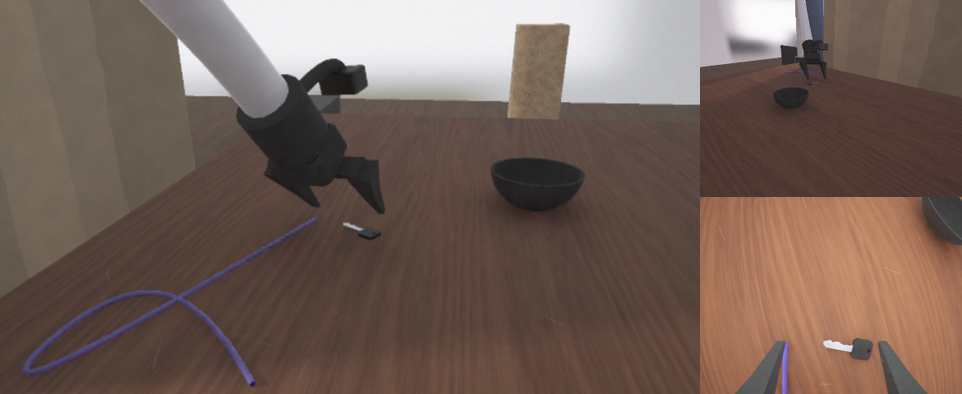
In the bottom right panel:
How should I move — left/right, up/down — so the gripper aims at the bowl, in centimeters? Format: JSON Positive means right and up.
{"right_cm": 19.3, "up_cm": 11.5}
What advance is still needed to bring the fingertips level with the bowl, in centimeters? Format: JSON
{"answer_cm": 12.3}
